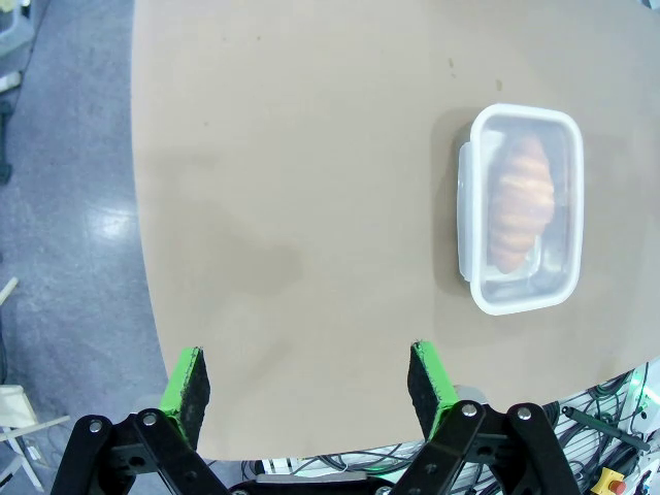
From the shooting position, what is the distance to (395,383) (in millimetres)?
394

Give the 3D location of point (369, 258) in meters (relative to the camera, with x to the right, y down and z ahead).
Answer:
(0.039, 0.006, 0.363)

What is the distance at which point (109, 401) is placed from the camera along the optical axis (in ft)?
4.195

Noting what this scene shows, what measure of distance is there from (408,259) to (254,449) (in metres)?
0.281

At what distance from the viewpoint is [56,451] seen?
1344 millimetres

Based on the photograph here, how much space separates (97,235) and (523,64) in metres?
1.324

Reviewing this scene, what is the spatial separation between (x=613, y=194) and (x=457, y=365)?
298 mm

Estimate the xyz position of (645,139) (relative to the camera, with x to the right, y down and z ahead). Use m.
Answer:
(0.439, -0.156, 0.371)

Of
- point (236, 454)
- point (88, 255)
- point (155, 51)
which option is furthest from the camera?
point (88, 255)

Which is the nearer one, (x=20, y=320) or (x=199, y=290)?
(x=199, y=290)

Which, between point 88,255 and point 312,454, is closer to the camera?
point 312,454

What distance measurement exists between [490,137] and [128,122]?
1.167 metres

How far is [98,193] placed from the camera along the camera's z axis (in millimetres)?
1126

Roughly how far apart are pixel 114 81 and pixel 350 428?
4.196ft

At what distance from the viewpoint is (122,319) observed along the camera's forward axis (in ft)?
3.993

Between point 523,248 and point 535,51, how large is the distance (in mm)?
227

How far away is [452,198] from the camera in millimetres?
362

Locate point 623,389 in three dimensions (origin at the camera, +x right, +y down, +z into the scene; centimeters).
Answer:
(56.6, 26.4, 52.8)

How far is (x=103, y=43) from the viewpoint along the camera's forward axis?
1017mm

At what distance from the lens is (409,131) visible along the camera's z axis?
0.343 m

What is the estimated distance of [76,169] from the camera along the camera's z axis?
1.099 metres

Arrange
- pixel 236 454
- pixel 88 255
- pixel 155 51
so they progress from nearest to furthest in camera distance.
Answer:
pixel 155 51, pixel 236 454, pixel 88 255

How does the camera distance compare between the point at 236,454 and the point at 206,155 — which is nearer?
the point at 206,155
